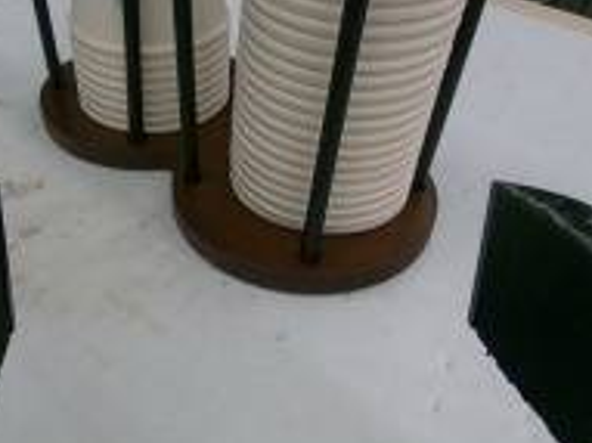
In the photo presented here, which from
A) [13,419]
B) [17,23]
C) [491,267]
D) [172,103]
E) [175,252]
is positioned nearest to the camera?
[491,267]

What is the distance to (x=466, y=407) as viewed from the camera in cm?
21.8

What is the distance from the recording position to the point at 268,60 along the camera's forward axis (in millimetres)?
223

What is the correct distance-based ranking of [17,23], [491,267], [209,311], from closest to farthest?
[491,267], [209,311], [17,23]

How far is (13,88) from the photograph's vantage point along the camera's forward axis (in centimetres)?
34.2

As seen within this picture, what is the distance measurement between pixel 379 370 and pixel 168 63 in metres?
0.15

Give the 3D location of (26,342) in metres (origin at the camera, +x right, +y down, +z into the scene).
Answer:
(-0.092, 0.041, 0.217)

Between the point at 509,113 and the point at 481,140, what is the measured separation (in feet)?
0.11

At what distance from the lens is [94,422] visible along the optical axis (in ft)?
0.64

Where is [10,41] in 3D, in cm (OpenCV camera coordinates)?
(-16.8, -10.7, 38.3)

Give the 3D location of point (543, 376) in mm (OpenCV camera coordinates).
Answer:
(34, 22, 99)

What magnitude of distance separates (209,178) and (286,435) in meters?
0.12

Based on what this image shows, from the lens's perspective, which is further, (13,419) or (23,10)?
(23,10)

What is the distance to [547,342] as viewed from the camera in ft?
0.32

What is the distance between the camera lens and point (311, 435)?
0.665ft

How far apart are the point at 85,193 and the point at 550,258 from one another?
0.730 ft

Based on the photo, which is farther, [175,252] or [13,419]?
[175,252]

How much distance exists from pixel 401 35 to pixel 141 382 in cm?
13.4

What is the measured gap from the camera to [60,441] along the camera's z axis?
19.0 cm

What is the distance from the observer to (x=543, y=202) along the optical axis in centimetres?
10.2

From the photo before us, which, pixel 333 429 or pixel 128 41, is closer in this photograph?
pixel 333 429

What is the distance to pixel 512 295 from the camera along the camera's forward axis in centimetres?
10.6

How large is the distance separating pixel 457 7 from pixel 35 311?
171 mm
